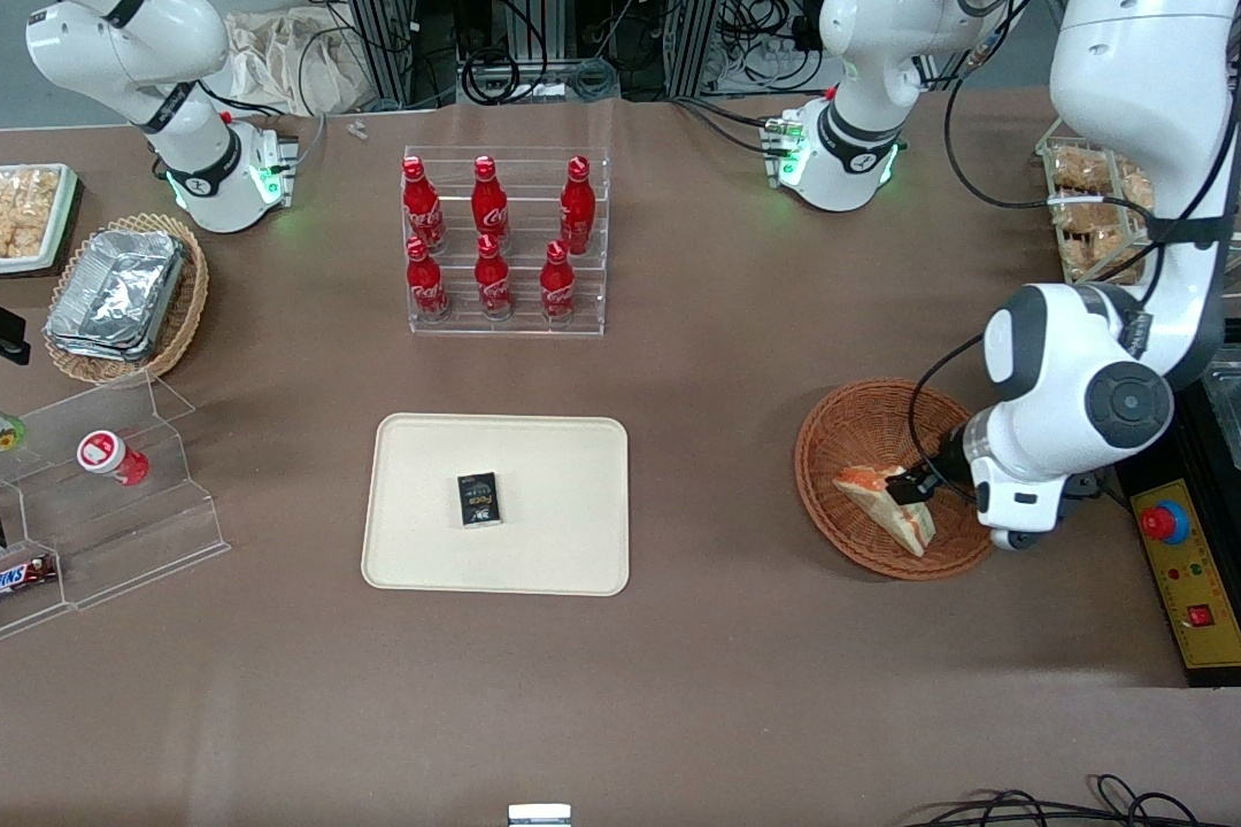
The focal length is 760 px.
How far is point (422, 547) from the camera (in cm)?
106.7
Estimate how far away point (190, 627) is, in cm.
104.0
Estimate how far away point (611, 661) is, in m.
1.00
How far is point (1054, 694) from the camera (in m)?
0.96
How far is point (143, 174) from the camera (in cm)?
134.6
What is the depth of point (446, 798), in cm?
94.6
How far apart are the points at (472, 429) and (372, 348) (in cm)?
21.4
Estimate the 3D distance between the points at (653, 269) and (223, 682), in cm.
87.7
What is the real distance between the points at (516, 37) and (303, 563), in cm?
163.5
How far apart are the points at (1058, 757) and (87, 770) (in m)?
1.22
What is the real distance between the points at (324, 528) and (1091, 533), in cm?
106.2
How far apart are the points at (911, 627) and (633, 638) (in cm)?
36.6
